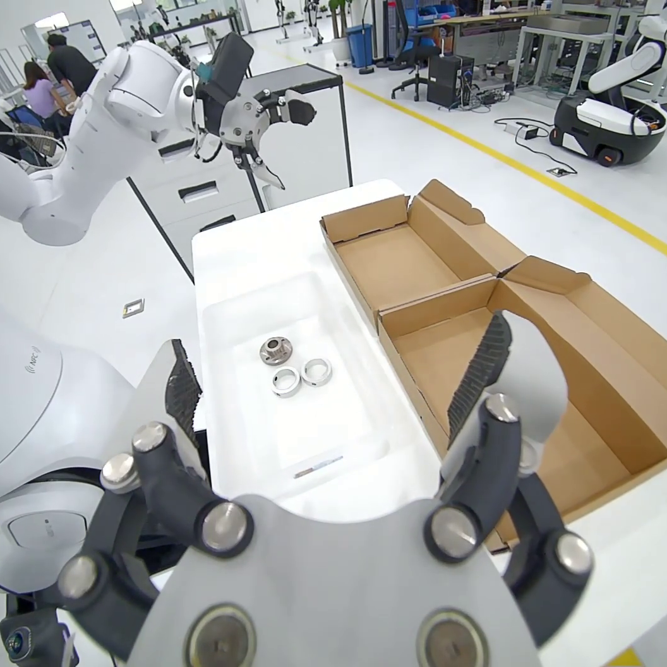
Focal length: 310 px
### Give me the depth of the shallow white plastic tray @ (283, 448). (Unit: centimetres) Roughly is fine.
42 cm

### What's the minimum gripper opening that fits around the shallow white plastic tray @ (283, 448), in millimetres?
274 mm

